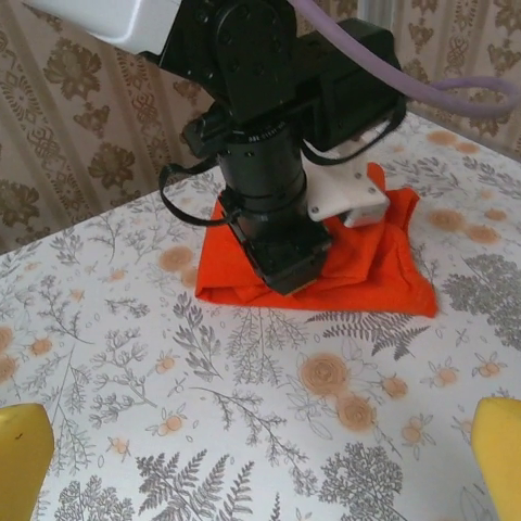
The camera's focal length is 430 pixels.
gripper pushed 100 millimeters where it points... still short of the folded red-orange t-shirt @ (384, 271)? Write 1 for yes and 0 for no. -> 1
Determine the left-right offset of the folded red-orange t-shirt @ (384, 271) from the fingertips. Answer in mm. No need to be exact. -> right by 122
